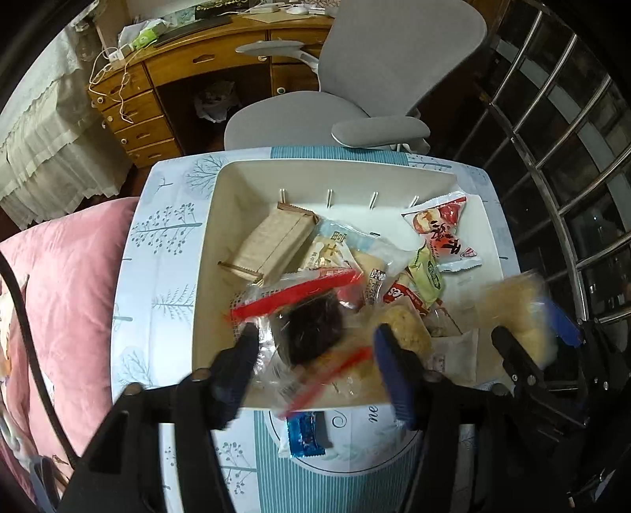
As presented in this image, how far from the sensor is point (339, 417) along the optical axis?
24.5 cm

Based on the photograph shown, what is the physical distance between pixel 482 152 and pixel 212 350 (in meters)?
0.767

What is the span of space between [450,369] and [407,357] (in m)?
0.175

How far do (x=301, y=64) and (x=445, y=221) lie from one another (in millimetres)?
841

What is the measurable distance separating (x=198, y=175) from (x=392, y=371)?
39.3cm

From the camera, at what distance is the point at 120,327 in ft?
0.857

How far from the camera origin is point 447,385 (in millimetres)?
66

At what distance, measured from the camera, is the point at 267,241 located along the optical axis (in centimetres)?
26.5

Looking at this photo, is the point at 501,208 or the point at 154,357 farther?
the point at 501,208

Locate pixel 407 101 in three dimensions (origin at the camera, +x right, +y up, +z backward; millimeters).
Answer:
(222, 396, -452)

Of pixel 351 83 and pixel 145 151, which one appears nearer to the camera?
pixel 351 83

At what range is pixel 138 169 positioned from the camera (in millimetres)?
1088

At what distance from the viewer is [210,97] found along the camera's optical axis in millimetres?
1046

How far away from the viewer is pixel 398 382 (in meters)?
0.075

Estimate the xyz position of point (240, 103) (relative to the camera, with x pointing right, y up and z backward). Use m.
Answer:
(-0.447, 0.990, -1.185)

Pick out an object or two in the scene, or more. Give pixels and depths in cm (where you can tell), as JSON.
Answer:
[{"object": "white bin", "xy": [220, 237], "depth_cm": 24.9}, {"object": "wooden desk", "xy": [204, 59]}, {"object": "dark brown cake", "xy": [311, 332]}, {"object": "grey office chair", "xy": [394, 79], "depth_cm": 44.8}, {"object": "blue packet", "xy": [305, 434], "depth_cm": 21.7}]

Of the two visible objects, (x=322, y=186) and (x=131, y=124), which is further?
(x=131, y=124)

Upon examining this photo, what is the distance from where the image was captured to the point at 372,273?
0.871ft
